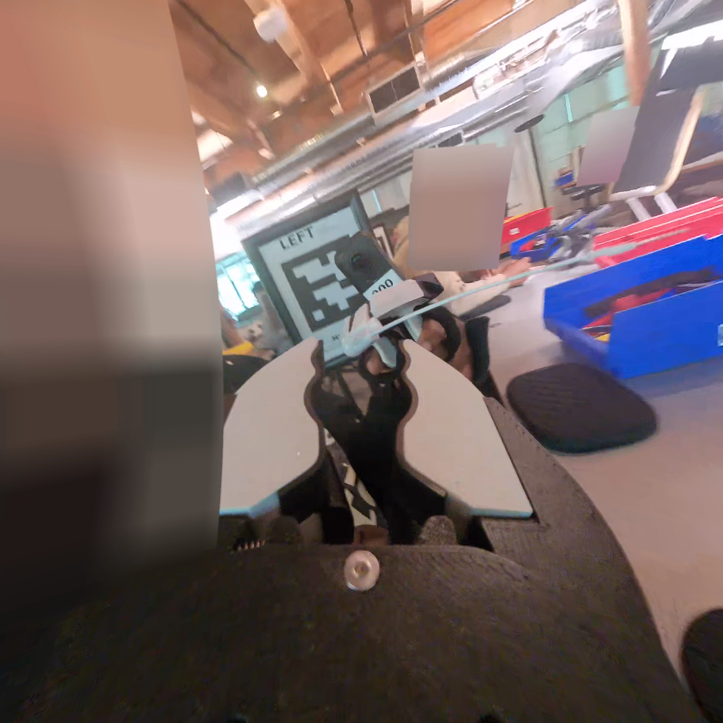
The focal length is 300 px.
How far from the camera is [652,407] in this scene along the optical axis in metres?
0.354

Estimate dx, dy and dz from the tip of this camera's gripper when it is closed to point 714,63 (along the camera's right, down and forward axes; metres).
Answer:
(0.676, -0.562, 0.436)

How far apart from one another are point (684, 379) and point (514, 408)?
0.193 m

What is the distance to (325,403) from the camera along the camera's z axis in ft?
1.454

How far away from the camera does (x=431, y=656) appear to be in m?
0.041

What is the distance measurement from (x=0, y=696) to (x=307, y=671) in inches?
9.63

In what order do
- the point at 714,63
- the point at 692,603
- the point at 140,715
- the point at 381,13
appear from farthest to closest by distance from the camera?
the point at 381,13 > the point at 714,63 > the point at 692,603 > the point at 140,715

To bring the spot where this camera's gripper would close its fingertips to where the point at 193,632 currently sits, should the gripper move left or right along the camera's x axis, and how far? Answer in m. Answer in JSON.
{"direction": "left", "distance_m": 0.024}

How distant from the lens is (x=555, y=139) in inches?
196.55

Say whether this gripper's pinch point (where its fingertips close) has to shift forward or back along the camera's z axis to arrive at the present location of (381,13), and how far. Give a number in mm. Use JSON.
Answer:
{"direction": "forward", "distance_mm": 3279}

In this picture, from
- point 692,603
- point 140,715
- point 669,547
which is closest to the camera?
point 140,715

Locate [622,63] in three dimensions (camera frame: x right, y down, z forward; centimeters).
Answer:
(375.9, -429.1, 437.2)

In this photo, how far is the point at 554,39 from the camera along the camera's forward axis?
4.336 metres

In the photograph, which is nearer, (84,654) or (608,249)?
(84,654)

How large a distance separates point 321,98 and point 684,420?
5.239m

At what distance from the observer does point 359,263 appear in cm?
30.1

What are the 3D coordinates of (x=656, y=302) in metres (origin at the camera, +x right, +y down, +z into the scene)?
(0.347, -0.069, 0.357)

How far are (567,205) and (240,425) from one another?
19.530 feet

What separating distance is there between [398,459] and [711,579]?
0.290 m

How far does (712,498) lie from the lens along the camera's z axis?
247 mm

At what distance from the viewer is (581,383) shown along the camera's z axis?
1.347ft

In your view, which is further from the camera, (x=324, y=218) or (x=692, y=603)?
(x=324, y=218)

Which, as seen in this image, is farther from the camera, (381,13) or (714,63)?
(381,13)

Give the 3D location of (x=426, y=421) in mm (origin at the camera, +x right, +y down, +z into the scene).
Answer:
(18, 17, 85)

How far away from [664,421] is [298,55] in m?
4.288

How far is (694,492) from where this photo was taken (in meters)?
0.257

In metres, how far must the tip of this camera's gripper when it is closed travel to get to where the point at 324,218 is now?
0.532
